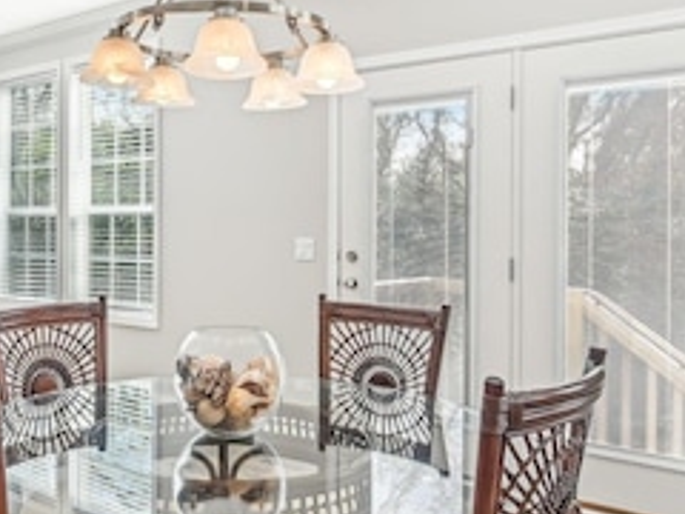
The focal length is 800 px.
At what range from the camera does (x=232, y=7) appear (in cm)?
188

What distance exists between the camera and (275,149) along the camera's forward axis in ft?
14.7

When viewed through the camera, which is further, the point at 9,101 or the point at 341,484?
the point at 9,101

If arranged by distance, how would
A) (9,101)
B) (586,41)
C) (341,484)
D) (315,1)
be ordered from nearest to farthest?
(341,484) → (586,41) → (315,1) → (9,101)

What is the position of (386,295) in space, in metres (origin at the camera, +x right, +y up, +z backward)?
(0.19, -0.19, -4.10)

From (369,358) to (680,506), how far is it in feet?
4.99

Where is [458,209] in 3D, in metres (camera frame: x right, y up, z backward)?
(0.51, 0.23, -3.90)

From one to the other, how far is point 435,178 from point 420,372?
141 centimetres

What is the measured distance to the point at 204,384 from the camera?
1.98 meters

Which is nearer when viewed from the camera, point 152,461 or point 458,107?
point 152,461

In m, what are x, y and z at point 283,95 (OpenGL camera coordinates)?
(-0.18, 0.45, -2.20)

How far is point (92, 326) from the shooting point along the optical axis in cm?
284

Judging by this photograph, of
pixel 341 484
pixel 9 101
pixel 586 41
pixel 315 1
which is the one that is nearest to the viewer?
pixel 341 484

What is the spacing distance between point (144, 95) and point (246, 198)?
7.98 feet

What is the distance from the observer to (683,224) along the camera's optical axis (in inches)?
135

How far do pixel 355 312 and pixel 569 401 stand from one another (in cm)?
150

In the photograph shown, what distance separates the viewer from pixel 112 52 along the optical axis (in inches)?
77.9

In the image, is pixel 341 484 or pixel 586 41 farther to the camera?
pixel 586 41

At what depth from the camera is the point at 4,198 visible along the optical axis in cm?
608

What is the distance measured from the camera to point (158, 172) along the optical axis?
501 centimetres

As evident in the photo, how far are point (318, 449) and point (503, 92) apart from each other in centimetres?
221

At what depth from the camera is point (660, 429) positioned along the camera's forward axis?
353 centimetres

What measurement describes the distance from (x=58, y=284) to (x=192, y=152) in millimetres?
1689
